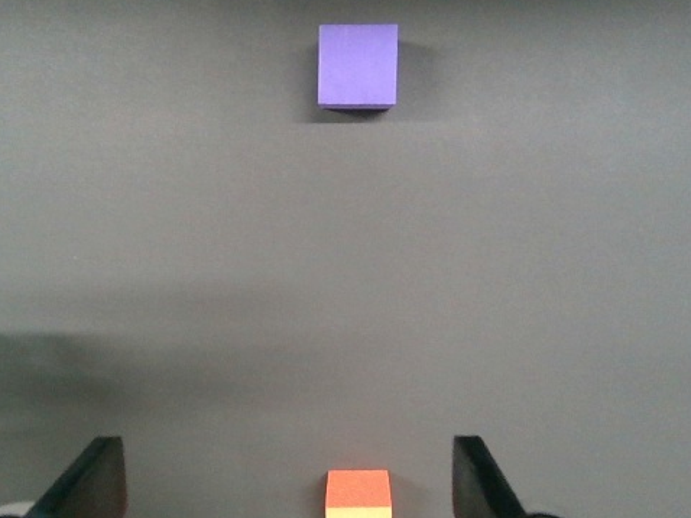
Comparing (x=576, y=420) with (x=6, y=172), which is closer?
(x=6, y=172)

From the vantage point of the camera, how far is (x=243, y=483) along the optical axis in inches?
22.41

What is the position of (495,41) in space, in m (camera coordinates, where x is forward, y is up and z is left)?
(0.486, 0.187, -0.128)

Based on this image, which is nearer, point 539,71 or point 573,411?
point 539,71

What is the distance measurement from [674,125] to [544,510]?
15.16 inches

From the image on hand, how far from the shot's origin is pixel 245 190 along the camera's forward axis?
0.511 m

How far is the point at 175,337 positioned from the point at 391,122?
11.39 inches

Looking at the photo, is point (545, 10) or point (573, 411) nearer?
point (545, 10)

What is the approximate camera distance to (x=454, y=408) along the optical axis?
550 mm

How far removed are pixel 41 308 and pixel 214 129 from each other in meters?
0.250

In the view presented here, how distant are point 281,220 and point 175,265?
0.111 m

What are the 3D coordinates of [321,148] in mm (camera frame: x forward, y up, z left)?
(504, 100, 22)

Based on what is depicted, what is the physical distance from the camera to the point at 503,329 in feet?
1.754

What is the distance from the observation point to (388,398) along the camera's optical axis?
549 millimetres

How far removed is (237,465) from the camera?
56.5 centimetres

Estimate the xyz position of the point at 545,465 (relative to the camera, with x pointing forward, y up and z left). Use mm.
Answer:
(561, -203, -197)

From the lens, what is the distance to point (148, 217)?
20.35 inches

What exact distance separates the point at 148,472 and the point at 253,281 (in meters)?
0.236

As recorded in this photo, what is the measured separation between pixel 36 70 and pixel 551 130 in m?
0.466

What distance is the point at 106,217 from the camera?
20.37 inches

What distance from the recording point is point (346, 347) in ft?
1.771
